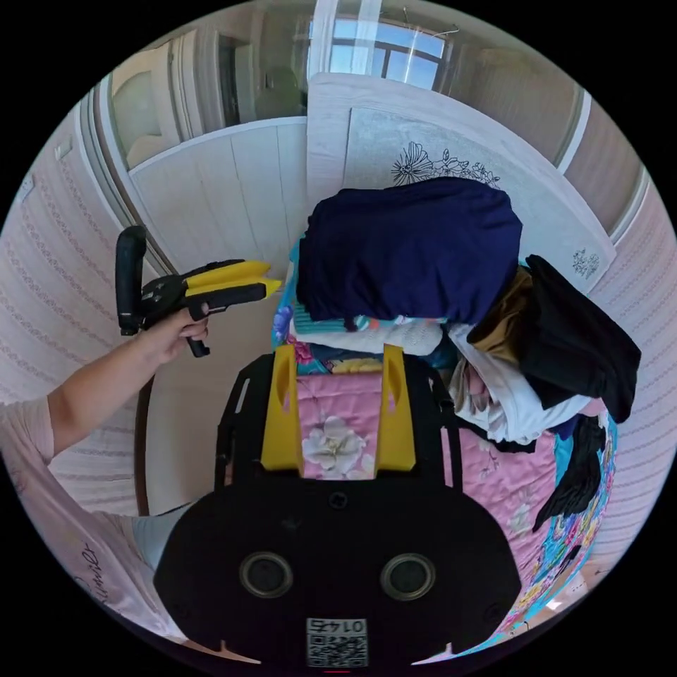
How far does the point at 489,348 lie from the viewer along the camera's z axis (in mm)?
280
